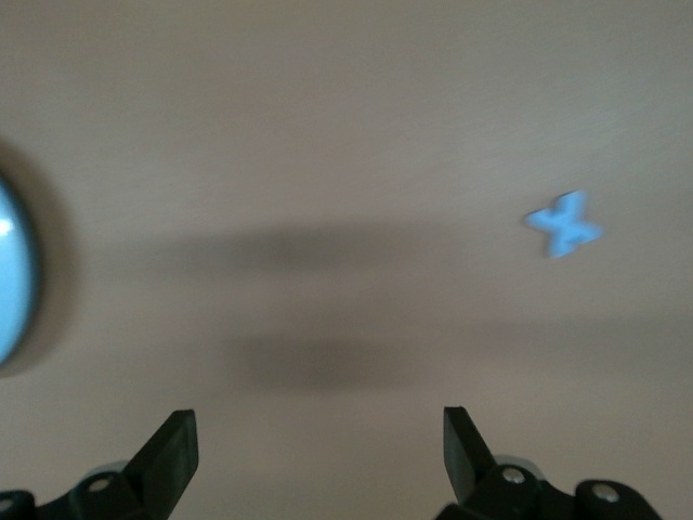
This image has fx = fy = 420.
Operator: How far must I push the gripper forward so the fingertips line up with the blue plate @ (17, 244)?
1: 100 mm
2: 144 mm
3: 69 mm
Robot: 2
Operator: How far should the hand move laterally to line up with the blue plate?
1: 226 mm left
2: 226 mm right
Robot: 1
Operator: by how far is the blue plate above or below the gripper axis in the wrist cam image
1: 56 mm up
2: 56 mm down
Robot: 1
